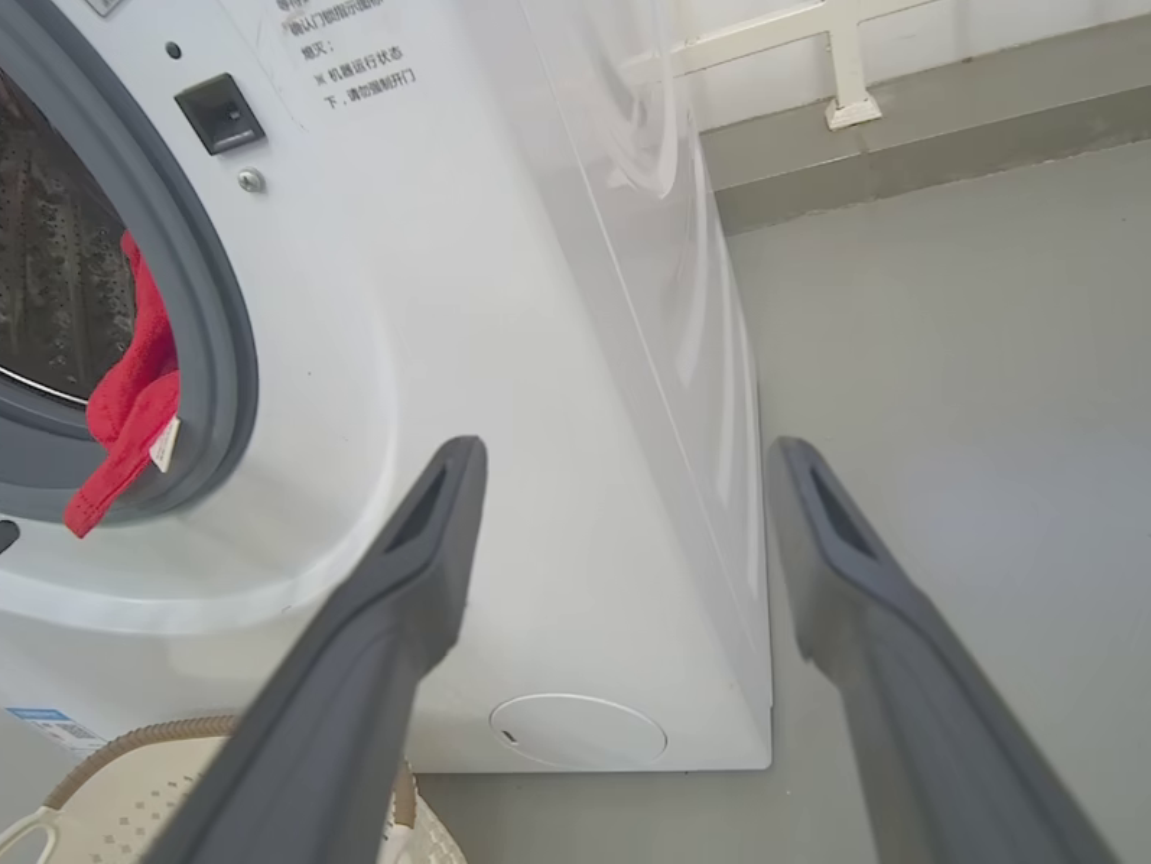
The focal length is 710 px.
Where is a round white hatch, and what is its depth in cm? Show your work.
Position in the image: (576, 731)
Endpoints: (491, 731), (663, 731)
Span in pixels = 663 - 491 = 172 px
True span: about 9.8 cm
Depth = focal length * true span / span in pixels = 710 * 9.8 / 172 = 40.5 cm
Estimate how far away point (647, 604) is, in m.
0.297
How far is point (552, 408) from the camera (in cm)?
23.5
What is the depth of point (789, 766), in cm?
40.2
